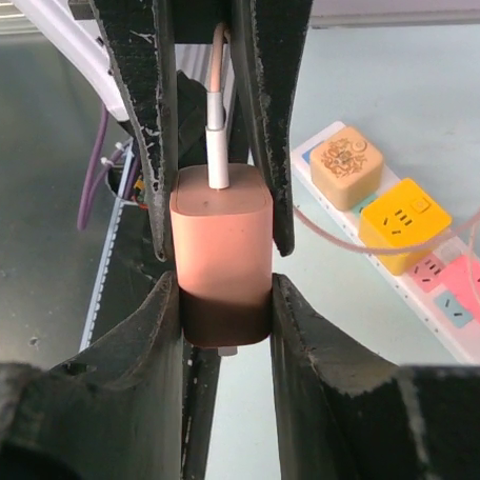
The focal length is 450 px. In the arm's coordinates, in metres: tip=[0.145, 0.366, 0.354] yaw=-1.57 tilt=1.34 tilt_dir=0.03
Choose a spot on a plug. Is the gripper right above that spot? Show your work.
Plug: pixel (220, 217)
Going straight down, the gripper lands at: (230, 280)
Offset right in the picture ≈ 0.003 m
Offset up in the picture ≈ 0.002 m
Picture right, in the arm's axes = (cos(yaw), sin(yaw)) = (cos(-1.57), sin(-1.57)) = (0.001, -1.000)
Picture up, in the arm's axes = (-sin(yaw), cos(yaw)) = (1.000, 0.001)
Move = offset right · picture right + offset up · picture up = 0.003 · (0.001, -1.000) + 0.002 · (1.000, 0.001) = (0.002, -0.003) m
Target = tip + move = (0.145, 0.366) + (0.002, -0.003) = (0.147, 0.363) m
Length of the move = √(0.002² + (-0.003)²) = 0.004 m
Lined up (within 0.02 m)? 0.004 < 0.02, so yes
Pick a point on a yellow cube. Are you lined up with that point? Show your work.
Yellow cube: pixel (403, 217)
Going straight down, the gripper lands at: (230, 280)
Offset right in the picture ≈ 0.121 m
Offset up in the picture ≈ 0.138 m
Picture right, in the arm's axes = (cos(yaw), sin(yaw)) = (cos(-1.57), sin(-1.57)) = (0.001, -1.000)
Picture up, in the arm's axes = (-sin(yaw), cos(yaw)) = (1.000, 0.001)
Move = offset right · picture right + offset up · picture up = 0.121 · (0.001, -1.000) + 0.138 · (1.000, 0.001) = (0.138, -0.121) m
Target = tip + move = (0.145, 0.366) + (0.138, -0.121) = (0.283, 0.245) m
Length of the move = √(0.138² + (-0.121)²) = 0.184 m
Lined up (within 0.02 m)? 0.184 ≥ 0.02, so no
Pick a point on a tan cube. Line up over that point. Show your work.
Tan cube: pixel (344, 159)
Going straight down, the gripper lands at: (230, 280)
Offset right in the picture ≈ 0.075 m
Offset up in the picture ≈ 0.203 m
Picture right, in the arm's axes = (cos(yaw), sin(yaw)) = (cos(-1.57), sin(-1.57)) = (0.001, -1.000)
Picture up, in the arm's axes = (-sin(yaw), cos(yaw)) = (1.000, 0.001)
Move = offset right · picture right + offset up · picture up = 0.075 · (0.001, -1.000) + 0.203 · (1.000, 0.001) = (0.203, -0.075) m
Target = tip + move = (0.145, 0.366) + (0.203, -0.075) = (0.348, 0.291) m
Length of the move = √(0.203² + (-0.075)²) = 0.216 m
Lined up before moving (within 0.02 m)? 0.216 ≥ 0.02, so no
